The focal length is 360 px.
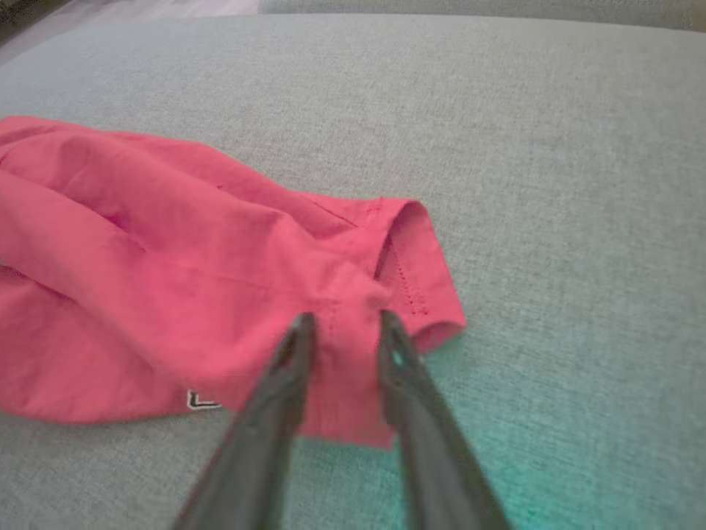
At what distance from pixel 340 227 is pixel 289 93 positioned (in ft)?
0.427

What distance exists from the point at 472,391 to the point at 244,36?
1.065ft

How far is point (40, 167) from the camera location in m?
0.146

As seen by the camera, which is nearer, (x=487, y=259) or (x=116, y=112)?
(x=487, y=259)

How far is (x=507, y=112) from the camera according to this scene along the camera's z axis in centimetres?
19.2

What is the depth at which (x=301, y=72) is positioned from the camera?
245mm

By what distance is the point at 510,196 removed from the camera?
157 mm

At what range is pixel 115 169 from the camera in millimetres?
138

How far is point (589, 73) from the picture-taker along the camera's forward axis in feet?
0.685

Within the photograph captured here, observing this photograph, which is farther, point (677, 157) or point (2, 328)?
point (677, 157)

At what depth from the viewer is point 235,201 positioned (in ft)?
0.426

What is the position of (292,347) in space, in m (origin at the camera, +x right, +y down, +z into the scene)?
(-0.015, 0.020, 0.085)

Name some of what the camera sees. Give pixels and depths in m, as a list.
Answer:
- garment (126, 273): 0.124 m

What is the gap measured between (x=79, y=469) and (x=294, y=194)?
13.2 cm

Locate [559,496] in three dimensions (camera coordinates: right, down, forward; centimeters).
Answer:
(5.8, 6.5, 9.7)

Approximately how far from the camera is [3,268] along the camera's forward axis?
141 millimetres

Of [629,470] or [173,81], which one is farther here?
[173,81]
